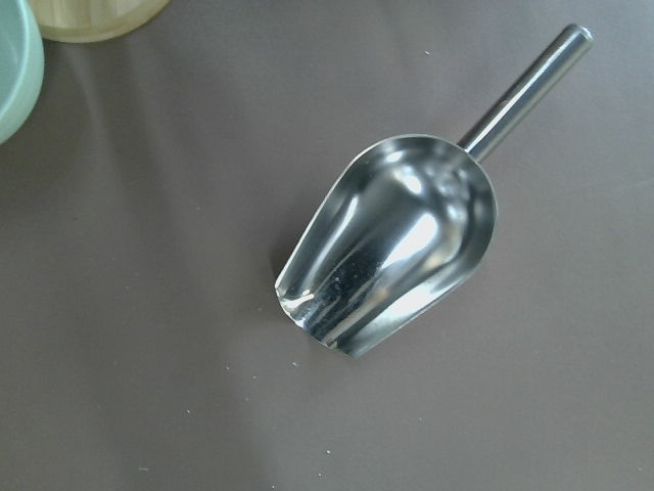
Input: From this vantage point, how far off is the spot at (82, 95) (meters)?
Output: That's 0.301 m.
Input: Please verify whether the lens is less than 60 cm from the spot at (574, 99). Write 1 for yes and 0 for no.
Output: 1
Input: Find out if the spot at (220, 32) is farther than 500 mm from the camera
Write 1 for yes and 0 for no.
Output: 0
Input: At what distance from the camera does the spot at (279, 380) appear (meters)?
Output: Close to 0.310 m.
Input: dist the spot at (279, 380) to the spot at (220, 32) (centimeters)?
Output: approx 23.0 cm
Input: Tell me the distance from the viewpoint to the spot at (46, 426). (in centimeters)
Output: Roughly 30.1 cm from the viewpoint.
